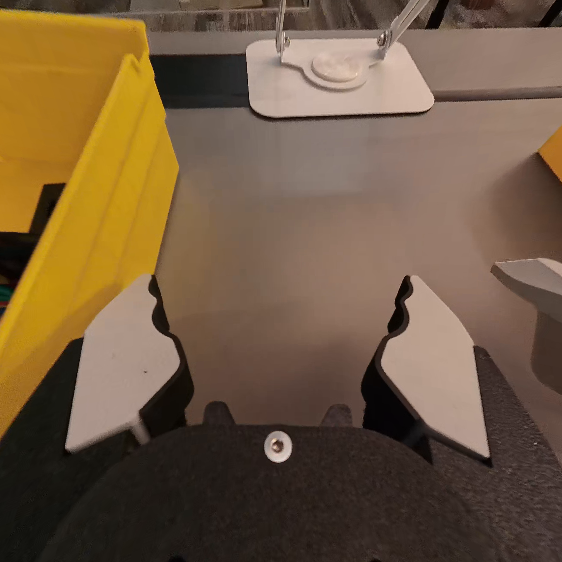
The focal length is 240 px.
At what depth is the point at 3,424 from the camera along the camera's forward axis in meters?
0.08

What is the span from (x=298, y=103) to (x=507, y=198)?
247 mm

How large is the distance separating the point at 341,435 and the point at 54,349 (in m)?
0.11

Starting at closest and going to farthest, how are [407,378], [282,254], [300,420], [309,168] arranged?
[407,378] → [300,420] → [282,254] → [309,168]

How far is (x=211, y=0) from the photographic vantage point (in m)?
1.92

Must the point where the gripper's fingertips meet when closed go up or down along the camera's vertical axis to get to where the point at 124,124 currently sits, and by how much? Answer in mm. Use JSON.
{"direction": "up", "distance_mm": 79}

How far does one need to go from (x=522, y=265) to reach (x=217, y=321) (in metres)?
0.19

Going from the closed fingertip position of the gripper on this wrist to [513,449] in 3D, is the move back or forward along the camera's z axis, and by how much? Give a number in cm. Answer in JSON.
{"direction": "back", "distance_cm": 9.1}

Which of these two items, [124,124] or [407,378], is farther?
[124,124]

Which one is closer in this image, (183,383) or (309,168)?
(183,383)

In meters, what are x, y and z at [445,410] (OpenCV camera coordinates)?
(0.042, 0.033, 0.060)

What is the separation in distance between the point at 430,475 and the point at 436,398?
22 mm

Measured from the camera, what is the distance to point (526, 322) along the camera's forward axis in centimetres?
18.6

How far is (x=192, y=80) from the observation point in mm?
298

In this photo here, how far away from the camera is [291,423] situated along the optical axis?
0.511 ft

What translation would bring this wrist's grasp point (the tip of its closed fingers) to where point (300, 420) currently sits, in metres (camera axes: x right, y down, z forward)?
(0.014, 0.101, 0.012)

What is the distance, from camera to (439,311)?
0.09 meters

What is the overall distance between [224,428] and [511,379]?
21.7cm

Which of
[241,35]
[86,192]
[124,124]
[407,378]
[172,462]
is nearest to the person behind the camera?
[172,462]

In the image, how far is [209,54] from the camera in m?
0.32

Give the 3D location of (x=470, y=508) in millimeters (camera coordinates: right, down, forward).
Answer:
(36, 43, 45)

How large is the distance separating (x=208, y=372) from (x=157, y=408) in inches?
4.35

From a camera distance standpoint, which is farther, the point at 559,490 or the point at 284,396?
the point at 284,396

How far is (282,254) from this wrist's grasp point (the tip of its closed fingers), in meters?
0.06

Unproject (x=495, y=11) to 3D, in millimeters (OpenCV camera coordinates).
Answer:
(1747, -2197, 1921)

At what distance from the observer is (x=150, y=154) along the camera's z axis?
16.8 cm

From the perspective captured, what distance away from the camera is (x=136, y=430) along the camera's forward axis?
5.7cm
